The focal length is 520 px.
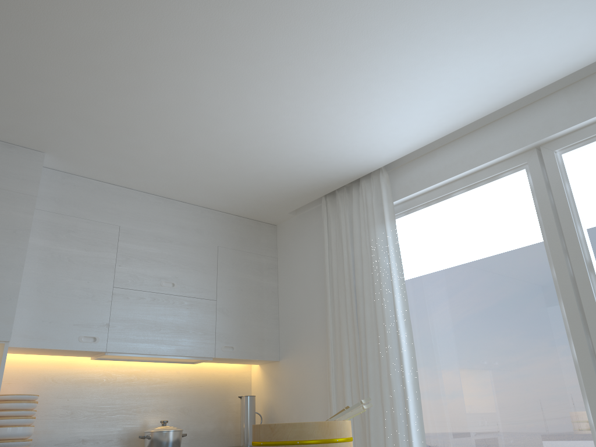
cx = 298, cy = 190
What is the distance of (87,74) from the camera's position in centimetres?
256

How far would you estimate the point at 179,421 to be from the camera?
3812mm

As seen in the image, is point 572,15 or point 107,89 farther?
point 107,89

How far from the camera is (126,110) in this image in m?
2.86

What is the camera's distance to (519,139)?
9.70ft

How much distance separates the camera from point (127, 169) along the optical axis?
3495mm

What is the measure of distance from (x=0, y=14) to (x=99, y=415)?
2.60 m

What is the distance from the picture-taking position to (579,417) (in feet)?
8.09

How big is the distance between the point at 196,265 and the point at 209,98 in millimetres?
1574

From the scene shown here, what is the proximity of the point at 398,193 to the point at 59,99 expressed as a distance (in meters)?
2.19

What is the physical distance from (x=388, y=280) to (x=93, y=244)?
6.49 ft

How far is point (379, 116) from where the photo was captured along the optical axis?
9.88ft

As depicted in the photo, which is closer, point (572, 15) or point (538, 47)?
point (572, 15)

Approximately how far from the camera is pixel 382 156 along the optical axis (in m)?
3.47

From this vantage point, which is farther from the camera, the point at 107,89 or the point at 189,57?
the point at 107,89

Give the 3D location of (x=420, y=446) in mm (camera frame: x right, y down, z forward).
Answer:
(692, 1441, 2910)

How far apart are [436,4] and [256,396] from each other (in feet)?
10.9

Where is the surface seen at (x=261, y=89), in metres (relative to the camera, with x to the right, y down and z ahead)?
(-0.20, -0.54, 2.73)

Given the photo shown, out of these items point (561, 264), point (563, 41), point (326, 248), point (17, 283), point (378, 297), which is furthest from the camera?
point (326, 248)

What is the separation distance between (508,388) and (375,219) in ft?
4.34

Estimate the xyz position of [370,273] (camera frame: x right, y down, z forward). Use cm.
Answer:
(49, 56, 349)

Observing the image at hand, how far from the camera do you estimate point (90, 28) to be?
7.43 feet

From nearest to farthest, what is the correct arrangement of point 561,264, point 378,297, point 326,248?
point 561,264, point 378,297, point 326,248
